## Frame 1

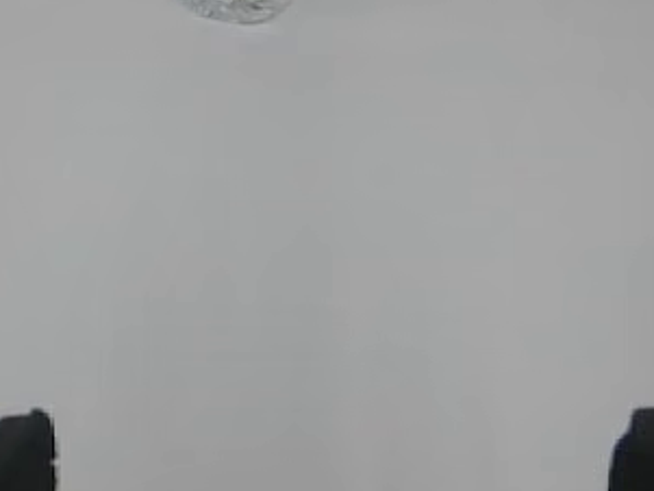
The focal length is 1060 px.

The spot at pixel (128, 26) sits 0.492 m from the camera.
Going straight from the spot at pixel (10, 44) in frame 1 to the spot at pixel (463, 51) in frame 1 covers 0.208 m.
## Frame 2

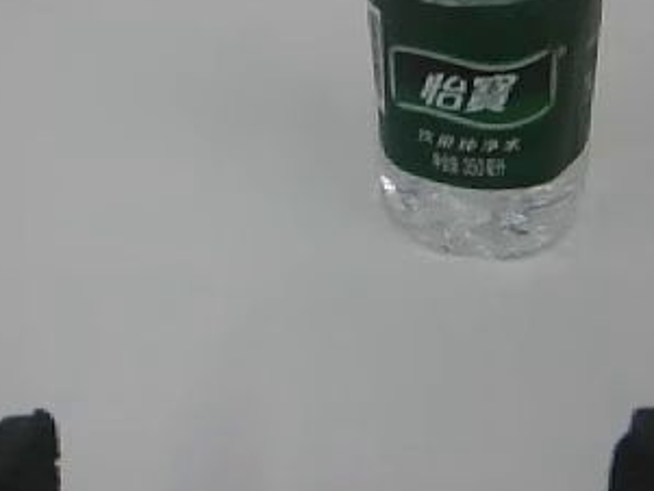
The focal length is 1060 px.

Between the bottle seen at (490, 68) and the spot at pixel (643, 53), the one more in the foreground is the bottle seen at (490, 68).
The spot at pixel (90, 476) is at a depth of 0.253 m.
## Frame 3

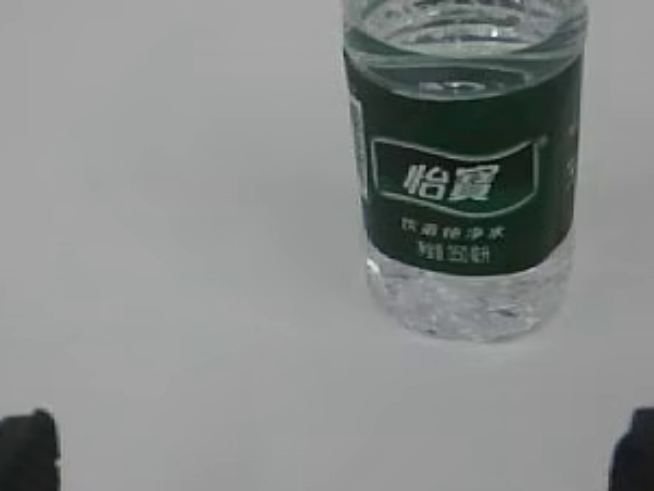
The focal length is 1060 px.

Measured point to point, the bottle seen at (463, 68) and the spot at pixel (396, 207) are 0.045 m apart.
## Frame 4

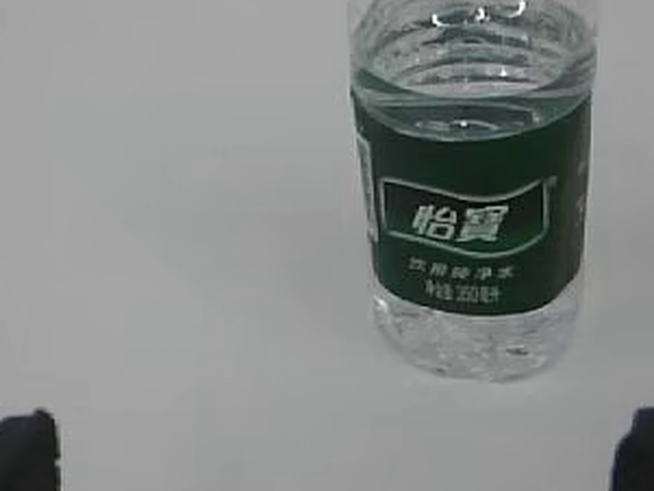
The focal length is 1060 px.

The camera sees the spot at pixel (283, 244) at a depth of 0.350 m.
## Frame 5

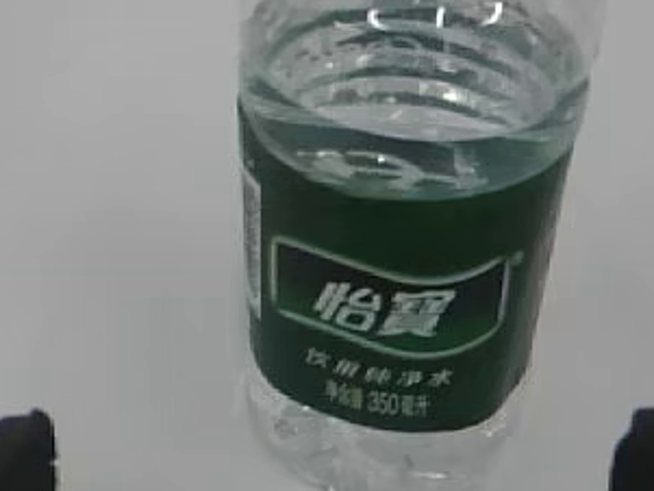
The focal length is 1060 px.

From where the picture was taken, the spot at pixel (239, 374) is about 0.245 m away.
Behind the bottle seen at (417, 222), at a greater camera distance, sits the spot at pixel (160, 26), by 0.192 m.
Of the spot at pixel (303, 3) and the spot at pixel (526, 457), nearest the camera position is the spot at pixel (303, 3).
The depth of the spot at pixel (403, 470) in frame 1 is 0.365 m.
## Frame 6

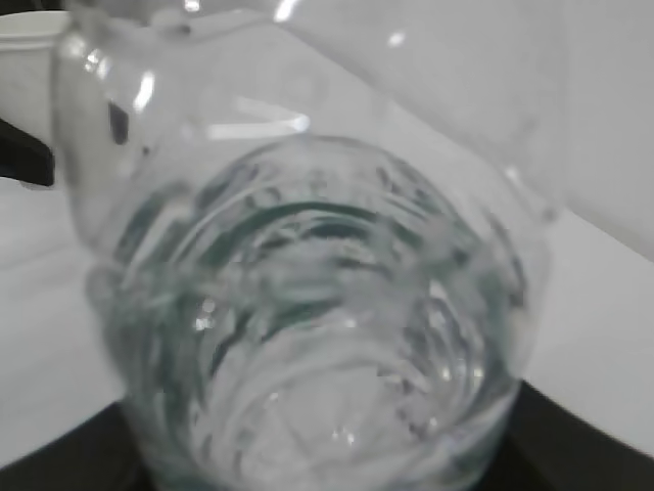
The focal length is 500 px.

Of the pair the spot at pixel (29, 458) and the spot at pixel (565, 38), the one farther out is the spot at pixel (565, 38).
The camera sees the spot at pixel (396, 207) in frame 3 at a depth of 0.272 m.
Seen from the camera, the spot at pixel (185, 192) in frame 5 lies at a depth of 0.294 m.
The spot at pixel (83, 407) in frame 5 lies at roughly 0.235 m from the camera.
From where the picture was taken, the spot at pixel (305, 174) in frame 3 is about 0.363 m away.
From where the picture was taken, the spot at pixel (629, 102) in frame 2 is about 0.353 m away.
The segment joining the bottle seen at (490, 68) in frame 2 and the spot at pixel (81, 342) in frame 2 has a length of 0.129 m.
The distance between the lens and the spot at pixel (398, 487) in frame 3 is 0.263 m.
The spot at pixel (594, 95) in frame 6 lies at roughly 0.408 m from the camera.
